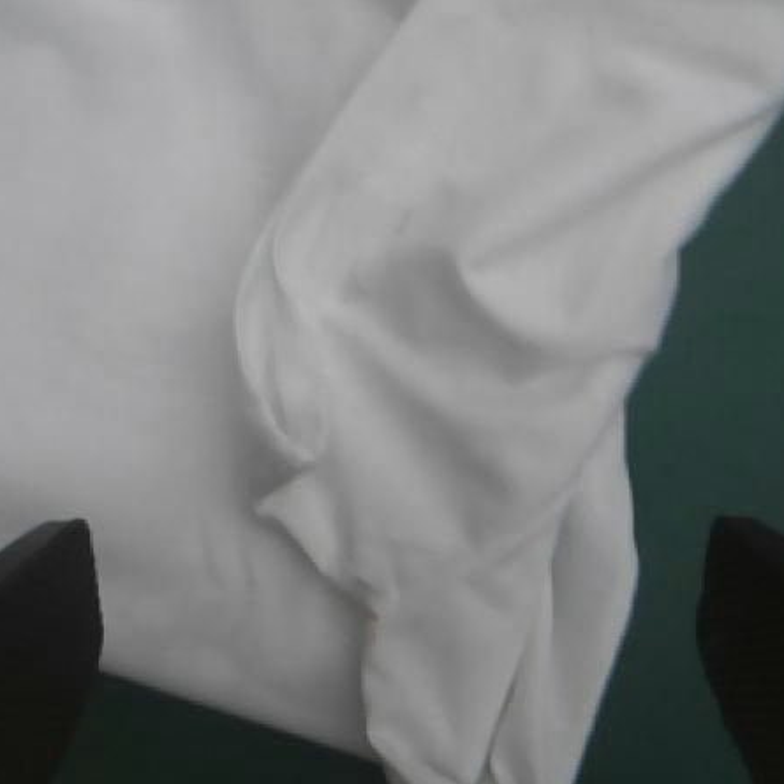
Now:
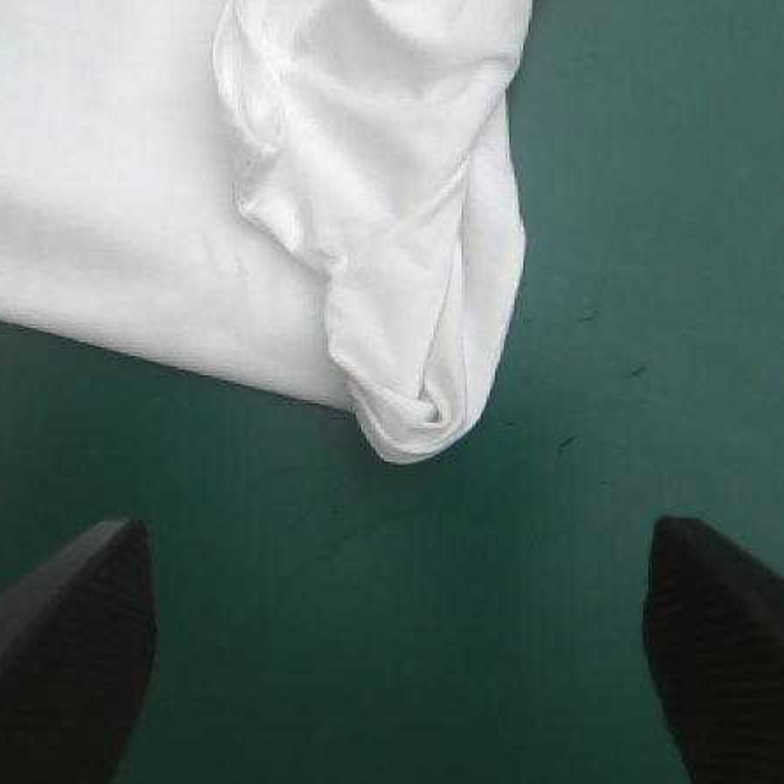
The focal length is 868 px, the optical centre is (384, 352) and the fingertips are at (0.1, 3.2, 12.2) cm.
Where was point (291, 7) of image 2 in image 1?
[346, 239]
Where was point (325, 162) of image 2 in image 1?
[377, 458]
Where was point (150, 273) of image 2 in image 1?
[127, 572]
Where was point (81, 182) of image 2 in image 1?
[44, 445]
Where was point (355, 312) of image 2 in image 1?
[404, 673]
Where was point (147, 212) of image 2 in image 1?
[129, 492]
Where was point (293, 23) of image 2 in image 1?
[347, 258]
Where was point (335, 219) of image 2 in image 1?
[385, 540]
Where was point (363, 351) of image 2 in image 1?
[411, 723]
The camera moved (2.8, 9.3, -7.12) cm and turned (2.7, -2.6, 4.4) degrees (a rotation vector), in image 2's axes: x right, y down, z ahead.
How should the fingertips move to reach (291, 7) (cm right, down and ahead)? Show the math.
Same point in image 1: (346, 239)
Lens distortion: small
Corrected for the turn = (346, 239) rotated by (-2.7, 2.6, -4.4) degrees = (379, 282)
Parallax in y = 282 - 7 = 275 px
Pixels from centre = 282 - 352 = -70 px
Depth = (focal length · move down - pixels from centre · move ahead) / parallax = (868 · 9.3 - (-70) · (-7.12)) / 275 = (8072.4 - 498.4) / 275 = 7574 / 275 = 27.5 cm
Right of the camera = (x - centre x) · depth / focal length = (291 - 384) · 27.5 / 868 = -2.9 cm
Down from the camera = (y - centre y) · depth / focal length = (7 - 352) · 27.5 / 868 = -10.9 cm
From the fingertips = (right, down, depth) - fingertips = (-2.9, -10.9, 27.5) - (0.1, 3.2, 12.2) = (-3.0, -14.1, 15.3) cm
Is that point where the fingertips would close? no
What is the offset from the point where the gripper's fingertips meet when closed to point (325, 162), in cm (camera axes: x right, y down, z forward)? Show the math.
Same point in image 1: (377, 458)
Lens distortion: small
Corrected for the turn = (377, 458) rotated by (-2.7, 2.6, -4.4) degrees = (426, 499)
Parallax in y = 499 - 162 = 337 px
Pixels from centre = 499 - 352 = 147 px
Depth = (focal length · move down - pixels from centre · move ahead) / parallax = (868 · 9.3 - 147 · (-7.12)) / 337 = (8072.4 - (-1046.64)) / 337 = 9119.04 / 337 = 27.1 cm
Right of the camera = (x - centre x) · depth / focal length = (325 - 384) · 27.1 / 868 = -1.8 cm
Down from the camera = (y - centre y) · depth / focal length = (162 - 352) · 27.1 / 868 = -5.9 cm
From the fingertips = (right, down, depth) - fingertips = (-1.8, -5.9, 27.1) - (0.1, 3.2, 12.2) = (-1.9, -9.1, 14.9) cm
Is that point where the fingertips would close? no
